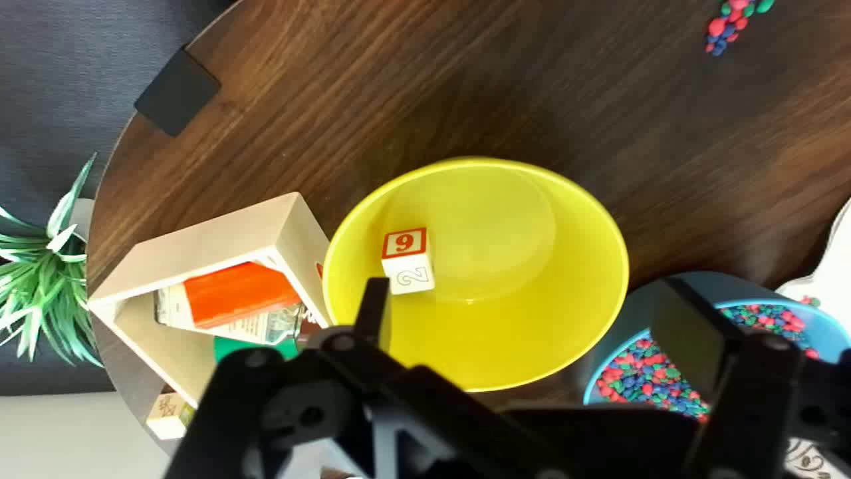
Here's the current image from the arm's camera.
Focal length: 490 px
Considering the gripper fingers open to 20 mm, is the block located at column 406, row 255 narrow enough to fit between them?
A. No B. Yes
A
To reach the wooden box located at column 270, row 233, does the blue bowl located at column 828, row 336 need to go left or right, judging by the image?
A. left B. right
A
Toward which side of the frame must the blue bowl located at column 828, row 336 be moved to get to the yellow bowl located at column 518, row 308? Select left or right.
A. left B. right
A
Direction in the image for moving the wooden box located at column 270, row 233 to the blue bowl located at column 828, row 336? Select up or down.
A. down B. up
A
On the screen, to get to the wooden box located at column 270, row 233, which vertical direction does the yellow bowl located at column 518, row 308 need to take?
A. down B. up
B
Image-space vertical direction of the blue bowl located at column 828, row 336 relative to the block located at column 406, row 255: up or down?
A. up B. down
B
Getting the wooden box located at column 270, row 233 to the block located at column 406, row 255 means moving it which way on screen, right or left?
A. right B. left
A
